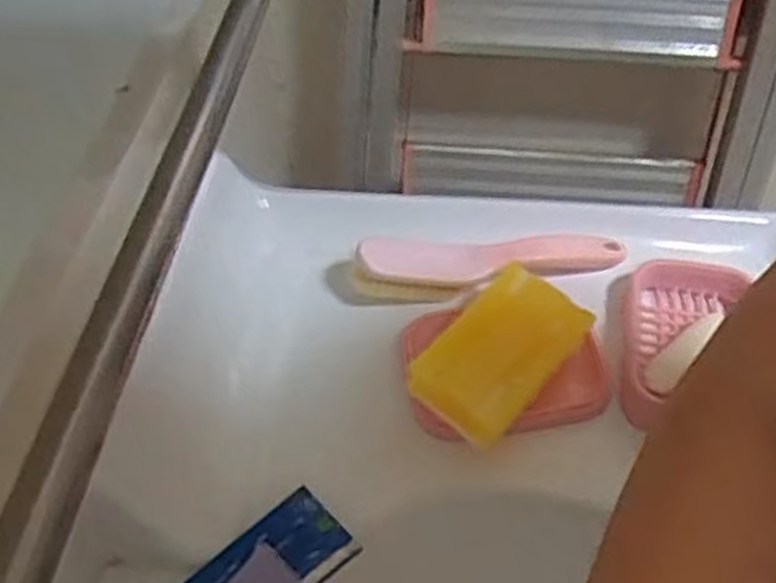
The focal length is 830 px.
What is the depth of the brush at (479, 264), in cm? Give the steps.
Edge pixels: (353, 266), (619, 264)
Actual size across the line of sight: about 18.8 cm
Size in the image = sqrt((619 - 353)^2 + (266 - 264)^2) = 266 px
Depth = focal length * actual size / size in the image = 830 * 18.8 / 266 = 58.7 cm
